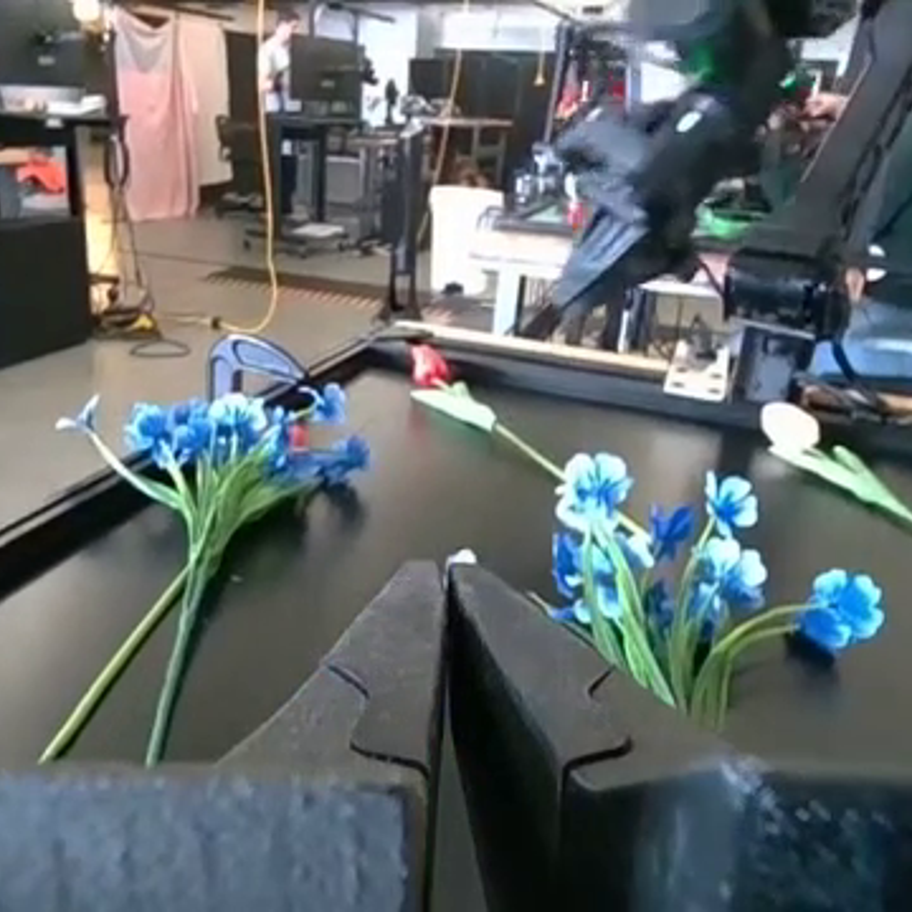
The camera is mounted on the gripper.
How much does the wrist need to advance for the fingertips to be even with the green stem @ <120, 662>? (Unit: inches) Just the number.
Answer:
8.3
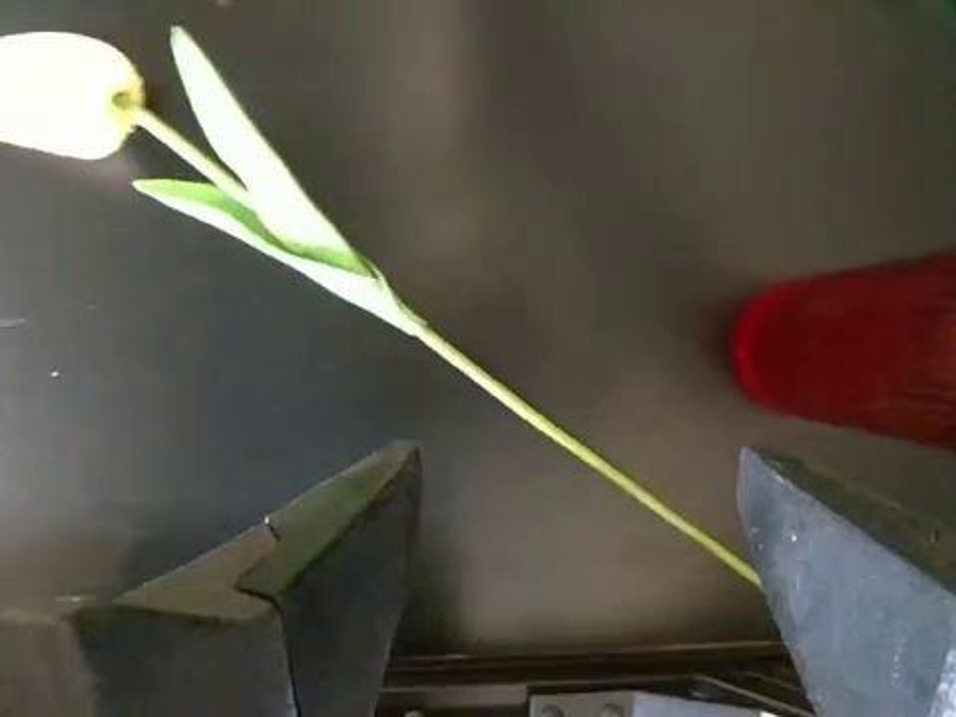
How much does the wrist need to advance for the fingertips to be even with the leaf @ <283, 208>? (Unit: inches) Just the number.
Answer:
4.6
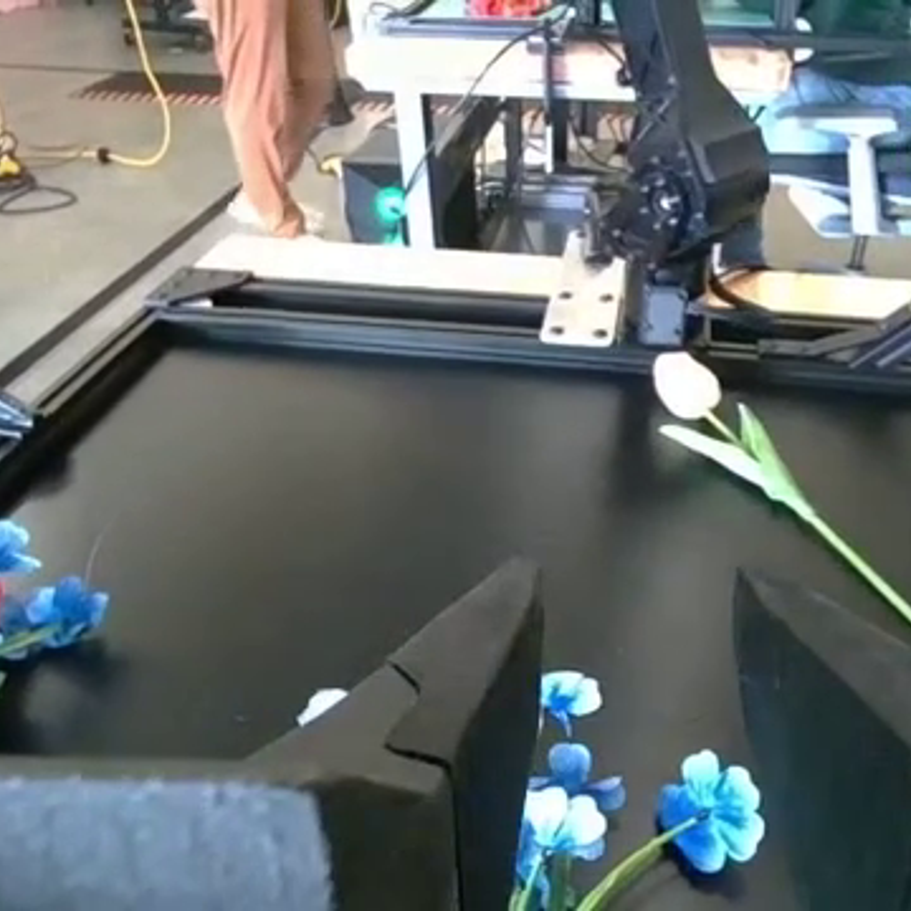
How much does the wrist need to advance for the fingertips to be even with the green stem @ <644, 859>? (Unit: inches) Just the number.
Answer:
5.2
